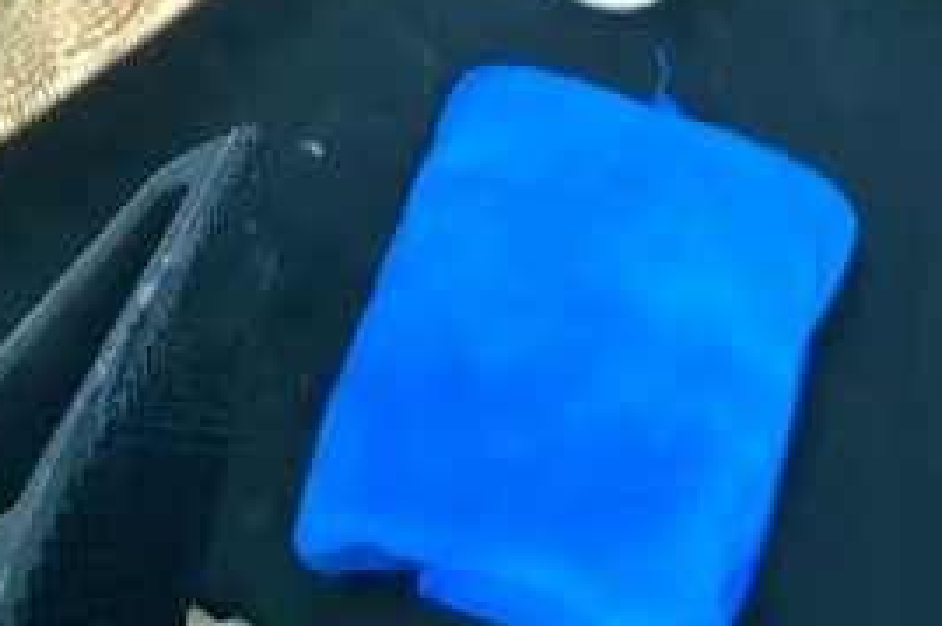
> Would you mind estimating how wide the blue cloth is? A rough figure will do. Spell it out.
eleven centimetres
> If I'm looking through this camera, how far away is the blue cloth? A rough figure will do. Spell it out.
twenty-nine centimetres
